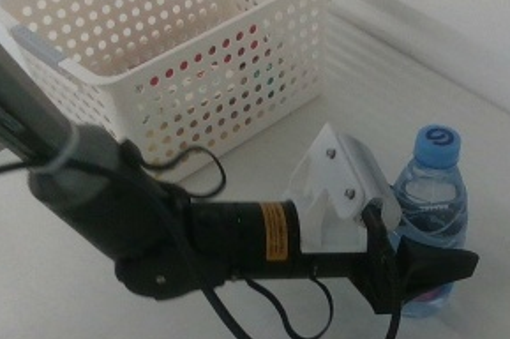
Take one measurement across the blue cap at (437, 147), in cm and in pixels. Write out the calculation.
Actual span ≈ 3.0 cm
Edges: (415, 147), (459, 147)
Apparent span = 459 - 415 = 44 px
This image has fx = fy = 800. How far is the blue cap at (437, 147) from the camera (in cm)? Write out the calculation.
Distance = focal length · actual span / apparent span = 800 · 3.0 / 44 = 54.5 cm
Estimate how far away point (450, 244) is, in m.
0.60
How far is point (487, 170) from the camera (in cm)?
78.6
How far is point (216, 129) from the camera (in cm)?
75.2
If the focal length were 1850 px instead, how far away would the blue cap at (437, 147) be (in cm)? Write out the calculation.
Distance = focal length · actual span / apparent span = 1850 · 3.0 / 44 = 126.1 cm
